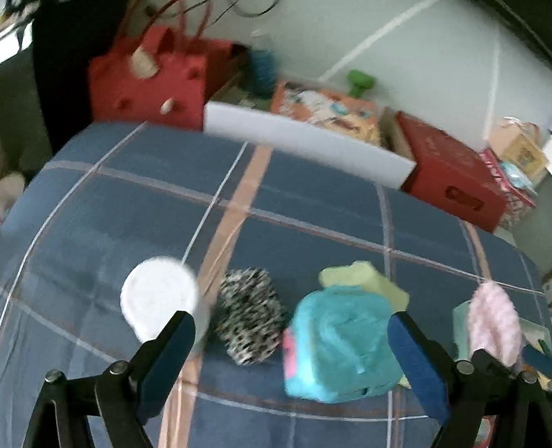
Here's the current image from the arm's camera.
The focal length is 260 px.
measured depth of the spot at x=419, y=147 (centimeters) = 49.8
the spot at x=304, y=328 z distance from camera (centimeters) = 16.0
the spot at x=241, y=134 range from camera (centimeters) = 45.0
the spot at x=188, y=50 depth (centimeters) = 37.5
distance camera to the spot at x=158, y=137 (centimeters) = 38.6
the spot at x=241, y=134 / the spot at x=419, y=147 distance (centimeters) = 38.5
